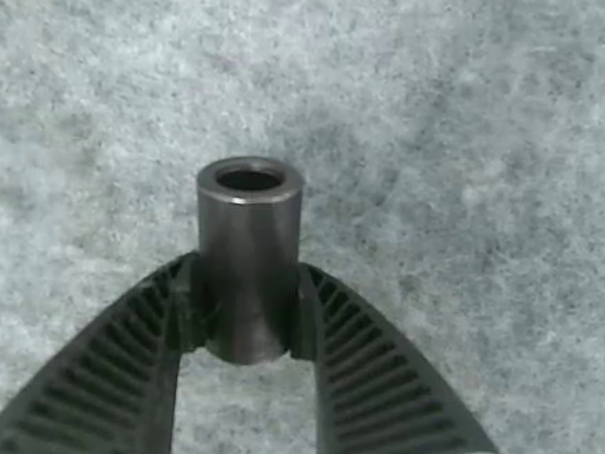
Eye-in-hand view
Q1. what length is the dark sleeve
(in cm)
A1. 4.1 cm

Q2. To grasp the dark sleeve, what opening width is needed? (in cm)
A2. 1.8 cm

Q3. Checking: how far is the dark sleeve from my camera right now? (in cm)
A3. 11.2 cm

